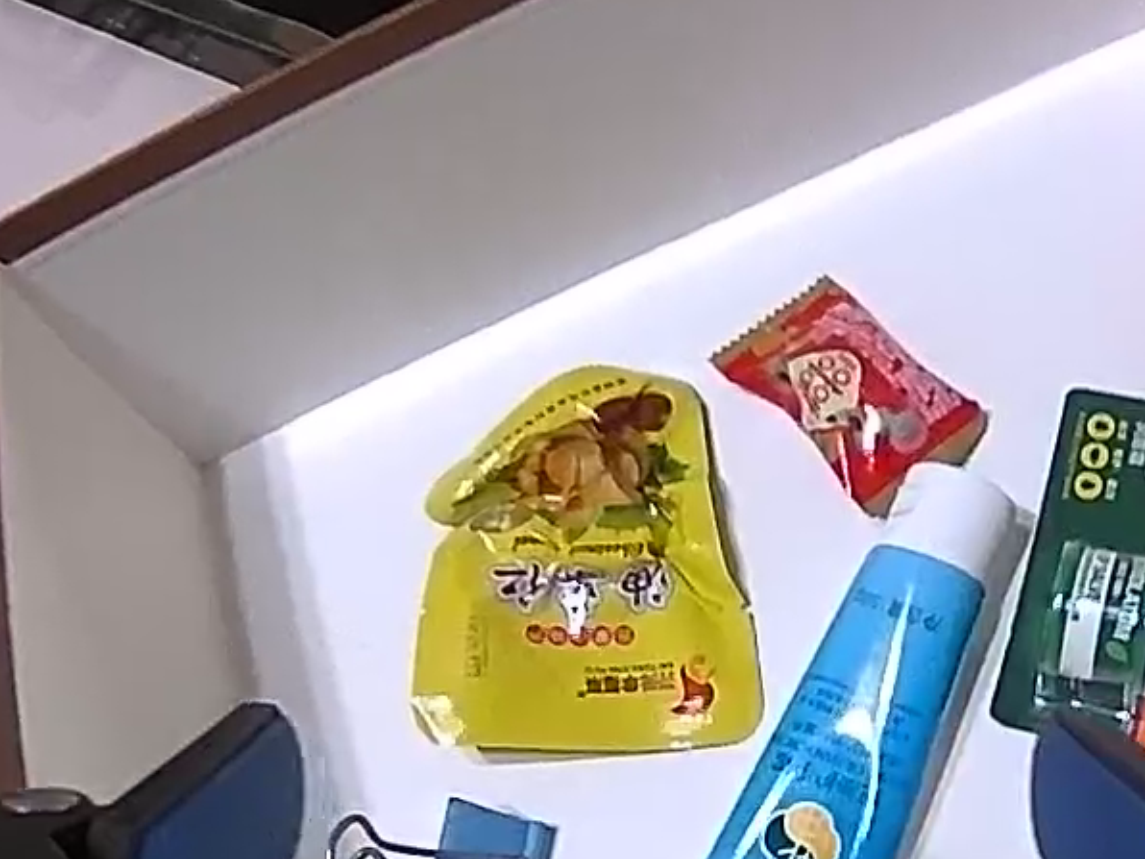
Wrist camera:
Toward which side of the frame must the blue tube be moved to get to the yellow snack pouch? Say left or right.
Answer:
Left.
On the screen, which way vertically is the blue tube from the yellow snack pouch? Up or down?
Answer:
Down.
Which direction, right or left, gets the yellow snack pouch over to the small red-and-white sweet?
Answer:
Right.
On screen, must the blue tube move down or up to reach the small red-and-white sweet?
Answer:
Up.
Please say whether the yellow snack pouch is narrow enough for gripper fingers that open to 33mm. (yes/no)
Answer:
No.
